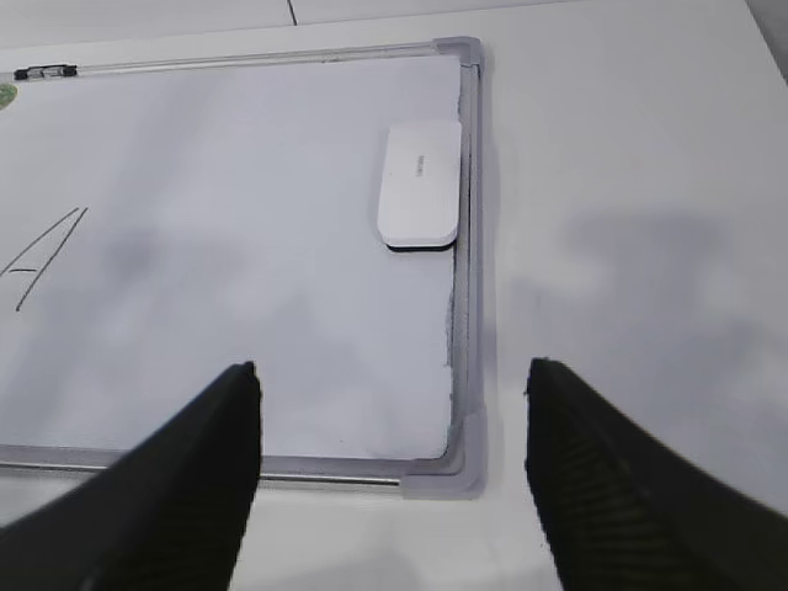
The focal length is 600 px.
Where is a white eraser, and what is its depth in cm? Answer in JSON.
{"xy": [420, 187], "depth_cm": 46.4}
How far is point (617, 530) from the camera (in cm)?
7.9
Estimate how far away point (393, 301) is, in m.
0.443
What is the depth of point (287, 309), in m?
0.452
